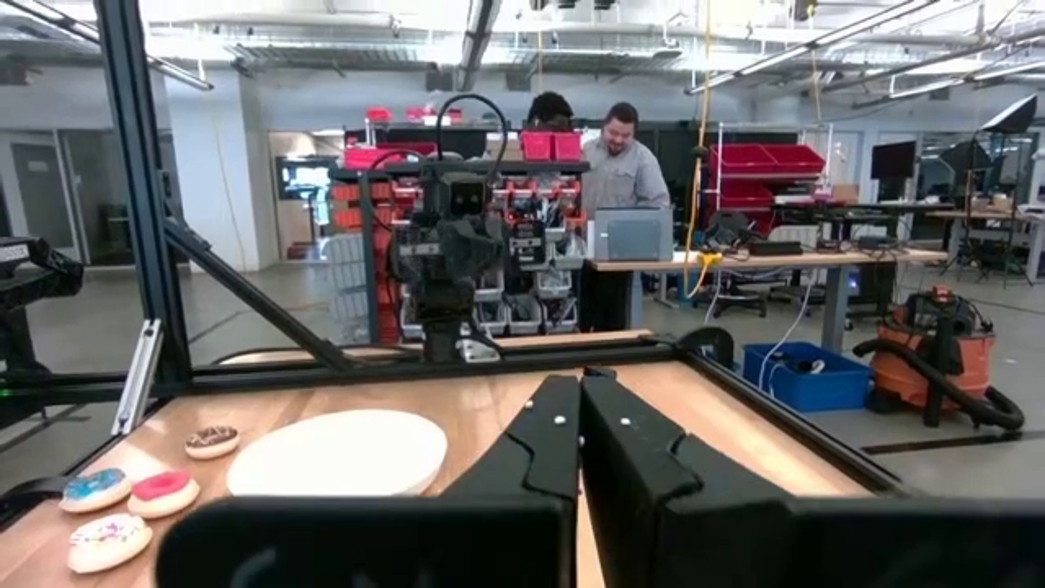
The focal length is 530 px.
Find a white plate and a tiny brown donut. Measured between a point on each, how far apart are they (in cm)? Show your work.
White plate: at (356, 451), depth ~ 52.1 cm
Tiny brown donut: at (213, 443), depth ~ 56.3 cm
Difference across the image ~ 17.0 cm
Depth difference = 56.3 - 52.1 = 4.2 cm
Distance = sqrt(difference across the image**2 + depth difference**2) = sqrt(17.0**2 + 4.2**2) = 17.5 cm
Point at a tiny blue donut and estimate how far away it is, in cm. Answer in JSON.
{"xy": [95, 482], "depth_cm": 46.3}
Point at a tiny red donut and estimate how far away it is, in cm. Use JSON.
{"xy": [172, 481], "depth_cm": 46.0}
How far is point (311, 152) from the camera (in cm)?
498.3
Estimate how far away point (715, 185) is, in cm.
321.0
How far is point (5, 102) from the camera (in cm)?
437.6
